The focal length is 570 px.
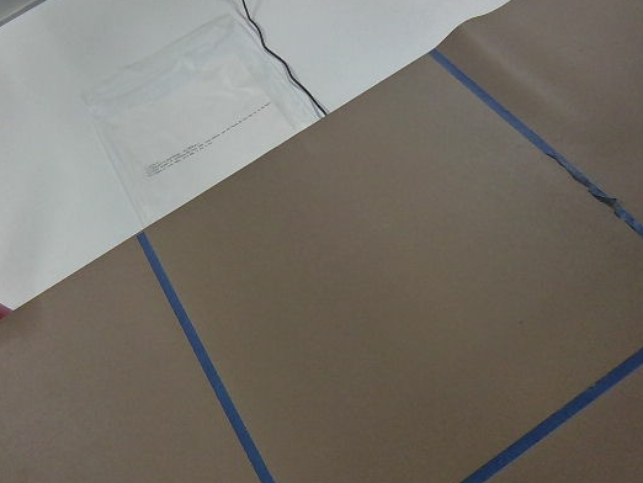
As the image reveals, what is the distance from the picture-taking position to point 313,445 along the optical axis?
49.2 cm

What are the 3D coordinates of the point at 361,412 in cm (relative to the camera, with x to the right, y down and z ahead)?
(3.5, 14.8, 49.7)

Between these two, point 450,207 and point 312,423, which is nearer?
point 312,423

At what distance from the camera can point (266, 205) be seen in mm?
623

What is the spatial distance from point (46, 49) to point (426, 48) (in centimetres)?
66.0

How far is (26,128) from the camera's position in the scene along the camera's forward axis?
92.0 cm

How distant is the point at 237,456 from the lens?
19.72 inches

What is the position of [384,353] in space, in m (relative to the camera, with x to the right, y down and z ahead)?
(0.057, 0.101, 0.518)

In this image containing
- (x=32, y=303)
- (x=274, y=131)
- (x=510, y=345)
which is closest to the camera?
(x=510, y=345)

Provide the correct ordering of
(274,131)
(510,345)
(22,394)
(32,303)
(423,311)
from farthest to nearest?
(274,131), (32,303), (22,394), (423,311), (510,345)

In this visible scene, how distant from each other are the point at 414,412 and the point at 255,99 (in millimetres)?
536

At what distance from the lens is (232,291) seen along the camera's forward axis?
22.87 inches

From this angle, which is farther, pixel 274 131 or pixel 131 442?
pixel 274 131

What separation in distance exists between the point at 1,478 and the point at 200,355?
213 mm

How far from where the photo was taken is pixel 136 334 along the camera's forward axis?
1.901 feet

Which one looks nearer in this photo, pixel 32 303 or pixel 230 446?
pixel 230 446

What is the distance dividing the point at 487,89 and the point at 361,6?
351mm

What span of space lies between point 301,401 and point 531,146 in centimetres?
34.6

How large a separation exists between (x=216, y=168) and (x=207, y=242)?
21.2cm

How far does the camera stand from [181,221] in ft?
2.084

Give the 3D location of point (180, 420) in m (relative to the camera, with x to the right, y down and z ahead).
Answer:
(-0.129, 0.165, 0.527)

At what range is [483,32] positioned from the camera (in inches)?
26.70

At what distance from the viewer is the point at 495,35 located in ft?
2.206
